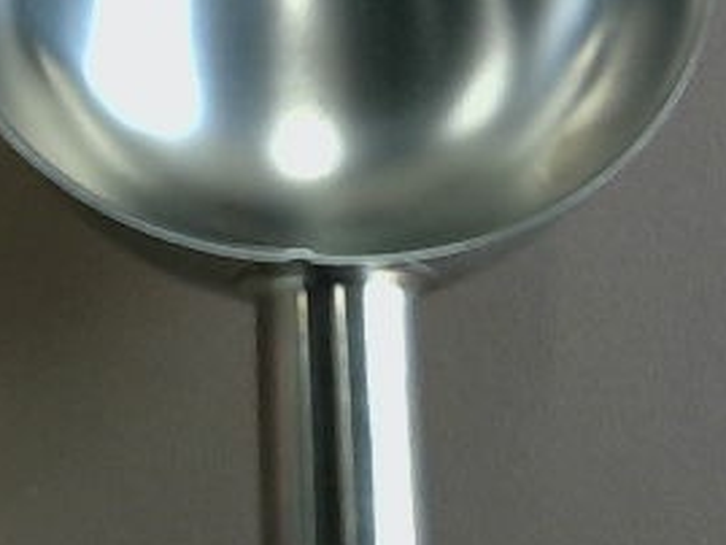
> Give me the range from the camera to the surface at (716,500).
20.2 cm
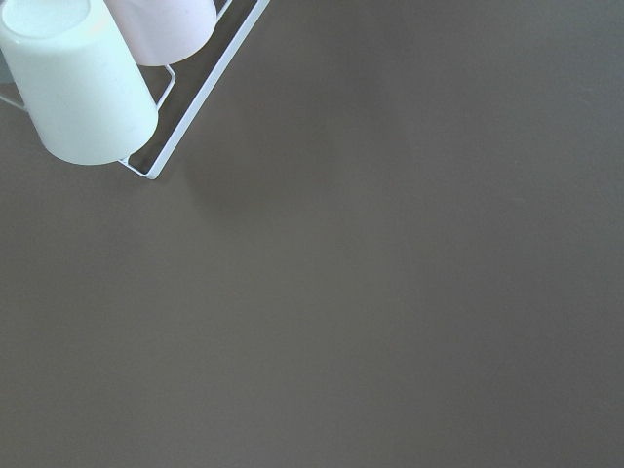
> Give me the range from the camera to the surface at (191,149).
38.3 cm
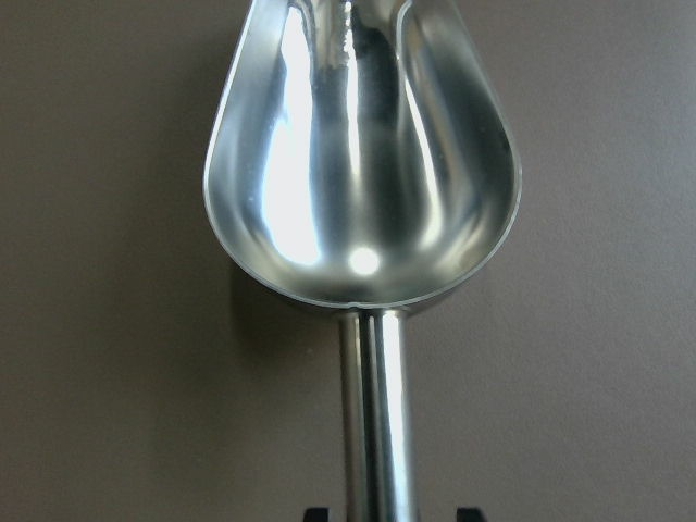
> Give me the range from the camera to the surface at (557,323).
18.4 cm
